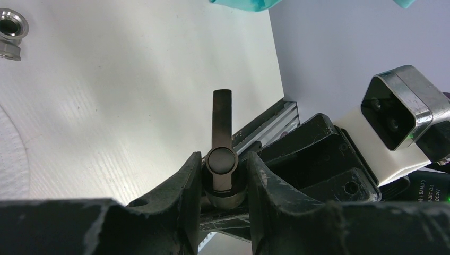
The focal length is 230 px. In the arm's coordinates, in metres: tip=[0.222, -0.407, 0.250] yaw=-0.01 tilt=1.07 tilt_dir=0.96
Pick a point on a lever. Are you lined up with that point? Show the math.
Lever: at (222, 114)
Where the gripper would land if lowered straight down: (101, 134)
Offset right in the image: about 0.002 m
Offset up in the image: about 0.028 m
Image right, in the arm's axes = (cos(yaw), sin(yaw)) = (cos(-0.01), sin(-0.01)) = (1.000, -0.010)
Image up, in the arm's axes = (-sin(yaw), cos(yaw)) = (0.010, 1.000)
Move = offset right * image right + offset up * image up = 0.002 * (1.000, -0.010) + 0.028 * (0.010, 1.000) = (0.002, 0.028) m
Goal = tip + move = (0.222, -0.407) + (0.002, 0.028) = (0.224, -0.379) m
Distance to move = sqrt(0.002^2 + 0.028^2) = 0.028 m
Lined up (within 0.02 m)? 0.028 >= 0.02, so no
